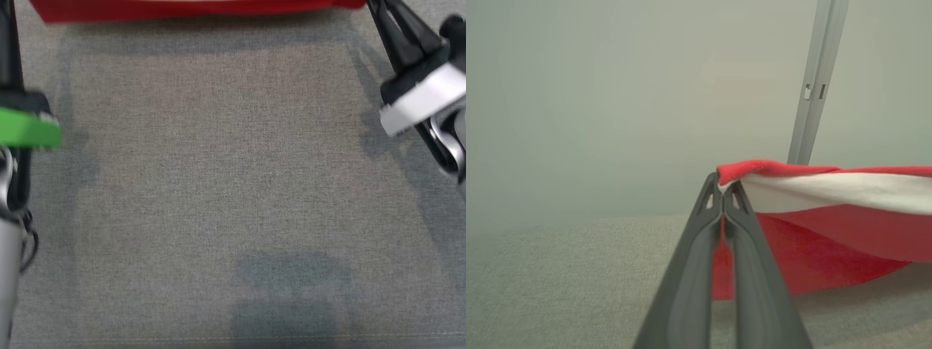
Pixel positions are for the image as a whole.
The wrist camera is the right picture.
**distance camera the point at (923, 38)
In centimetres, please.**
The camera sees the point at (923, 38) at a depth of 44.1 cm.

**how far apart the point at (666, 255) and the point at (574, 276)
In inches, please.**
Between the point at (666, 255) and the point at (574, 276), the distance is 3.1 in.

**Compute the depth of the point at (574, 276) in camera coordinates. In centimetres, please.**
From where the picture was taken, the point at (574, 276) is about 20.9 cm away.

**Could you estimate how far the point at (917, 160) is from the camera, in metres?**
Looking through the camera, the point at (917, 160) is about 0.634 m away.

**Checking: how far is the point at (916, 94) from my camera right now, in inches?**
In this image, the depth of the point at (916, 94) is roughly 20.3 in.

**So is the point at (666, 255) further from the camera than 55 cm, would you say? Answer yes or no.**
No.

